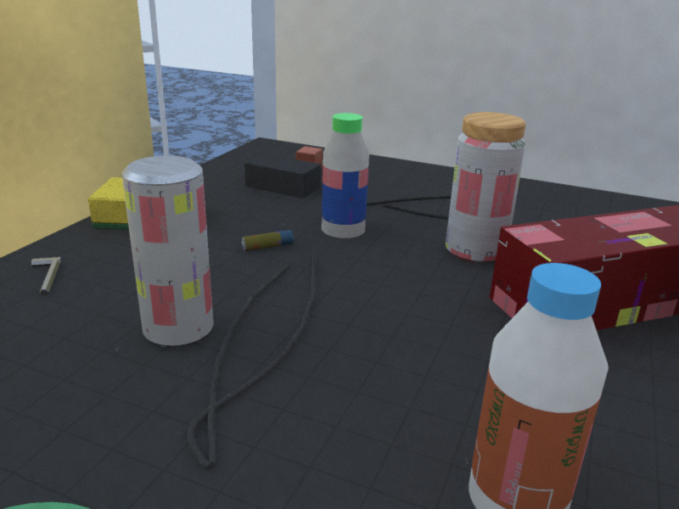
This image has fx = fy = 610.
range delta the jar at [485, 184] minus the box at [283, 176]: -7.3 inches
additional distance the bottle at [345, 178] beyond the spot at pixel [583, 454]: 12.1 inches
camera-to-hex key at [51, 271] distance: 21.2 inches
